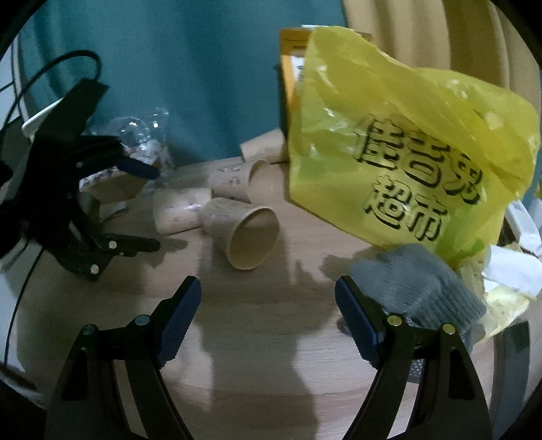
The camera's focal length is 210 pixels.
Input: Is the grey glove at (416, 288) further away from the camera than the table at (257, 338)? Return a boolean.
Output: False
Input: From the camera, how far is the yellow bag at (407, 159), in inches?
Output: About 7.2 inches.
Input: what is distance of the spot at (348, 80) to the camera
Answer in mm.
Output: About 168 millimeters.
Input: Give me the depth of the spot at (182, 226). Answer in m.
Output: About 0.273 meters.
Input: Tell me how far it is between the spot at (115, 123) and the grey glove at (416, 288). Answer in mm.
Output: About 592 millimeters.
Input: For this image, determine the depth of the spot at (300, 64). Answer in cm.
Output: About 26.1 centimeters.
